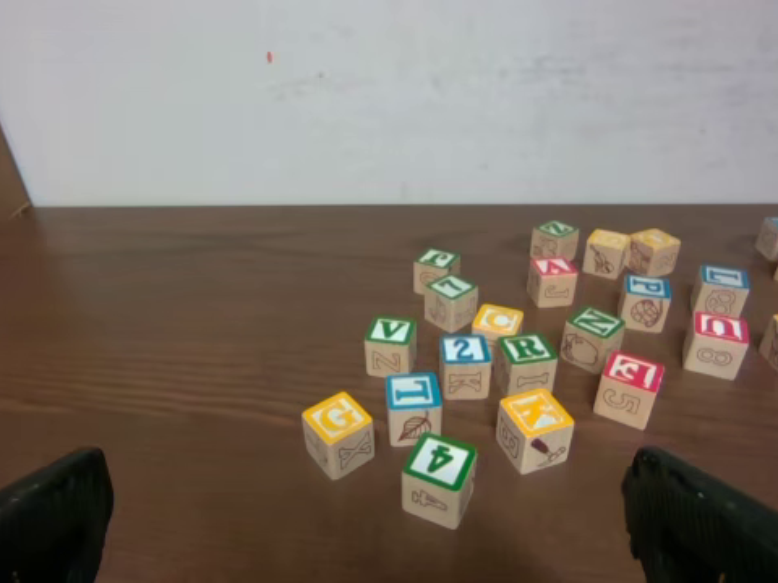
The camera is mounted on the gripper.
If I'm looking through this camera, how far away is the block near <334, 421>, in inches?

11.3 in

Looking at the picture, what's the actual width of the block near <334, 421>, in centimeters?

4.2 cm

